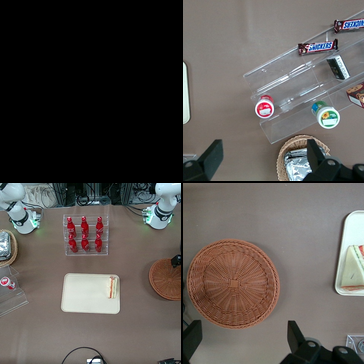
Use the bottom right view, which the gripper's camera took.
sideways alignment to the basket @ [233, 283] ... left by 0.065 m
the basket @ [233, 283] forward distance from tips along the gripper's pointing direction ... 0.330 m
